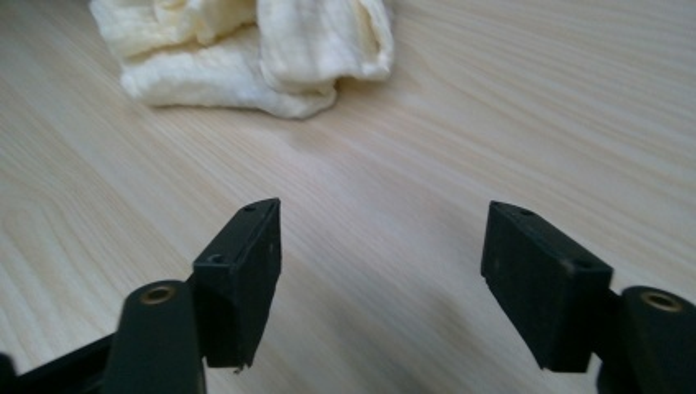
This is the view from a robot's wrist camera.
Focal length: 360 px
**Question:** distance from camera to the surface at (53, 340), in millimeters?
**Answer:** 120

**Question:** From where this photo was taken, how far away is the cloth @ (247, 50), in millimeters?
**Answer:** 178

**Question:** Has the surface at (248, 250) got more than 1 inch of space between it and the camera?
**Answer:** Yes.

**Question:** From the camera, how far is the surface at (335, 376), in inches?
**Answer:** 4.4

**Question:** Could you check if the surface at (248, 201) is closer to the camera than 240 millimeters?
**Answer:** Yes.

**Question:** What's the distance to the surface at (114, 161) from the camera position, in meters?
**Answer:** 0.161

